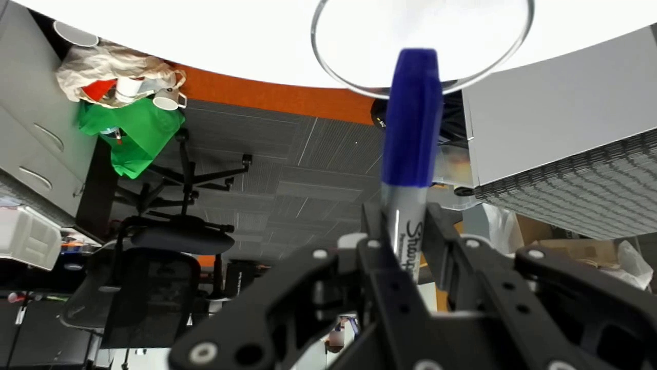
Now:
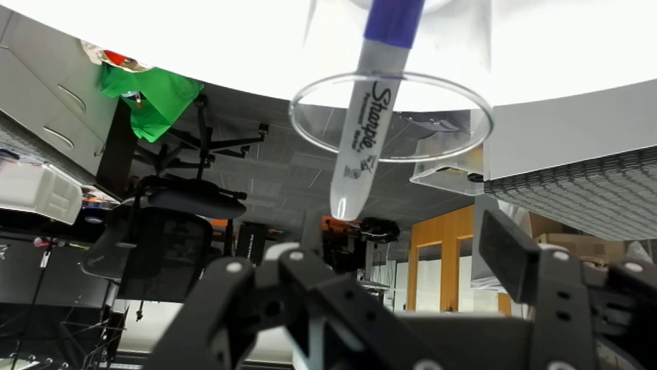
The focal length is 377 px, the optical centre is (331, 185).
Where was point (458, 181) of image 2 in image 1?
[445, 196]
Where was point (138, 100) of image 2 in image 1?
[118, 137]
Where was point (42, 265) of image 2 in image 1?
[17, 322]
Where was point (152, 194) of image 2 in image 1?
[135, 234]
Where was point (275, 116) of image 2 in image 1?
[258, 146]
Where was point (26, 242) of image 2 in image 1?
[2, 299]
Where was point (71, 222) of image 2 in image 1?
[49, 268]
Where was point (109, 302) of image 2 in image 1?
[91, 356]
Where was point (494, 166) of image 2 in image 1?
[481, 171]
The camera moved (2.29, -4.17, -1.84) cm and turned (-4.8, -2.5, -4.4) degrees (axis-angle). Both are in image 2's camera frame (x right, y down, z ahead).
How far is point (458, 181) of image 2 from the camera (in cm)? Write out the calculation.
Same point in image 1: (445, 196)
Lens distortion: small
Corrected for the turn = (445, 196) rotated by (4.8, 2.5, 4.4) degrees = (463, 174)
Parallax in y = 174 - 181 = -7 px, too small to triangulate
Depth by eye: about 240.3 cm
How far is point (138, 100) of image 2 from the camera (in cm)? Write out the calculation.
Same point in image 1: (118, 137)
Lens distortion: small
Corrected for the turn = (118, 137) rotated by (4.8, 2.5, 4.4) degrees = (141, 90)
Parallax in y = 90 - 100 = -10 px
Pixels from centre = 90 - 185 = -95 px
Depth = (focal length * move down - pixels from centre * move ahead) / parallax = (377 * (-4.17) - (-95) * (-1.84)) / (-10) = (-1572.09 - 174.8) / (-10) = -1746.89 / (-10) = 174.7 cm
